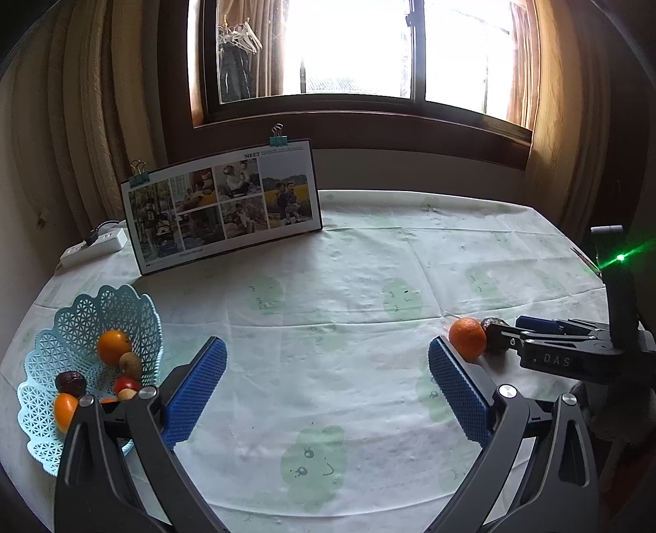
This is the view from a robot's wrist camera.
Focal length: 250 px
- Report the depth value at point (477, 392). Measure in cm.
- 6.7cm
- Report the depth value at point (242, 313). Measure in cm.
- 25.7cm
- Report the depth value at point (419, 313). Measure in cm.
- 25.4cm
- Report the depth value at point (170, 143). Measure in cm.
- 62.4cm
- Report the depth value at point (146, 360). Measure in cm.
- 18.7cm
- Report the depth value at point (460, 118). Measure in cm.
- 69.3cm
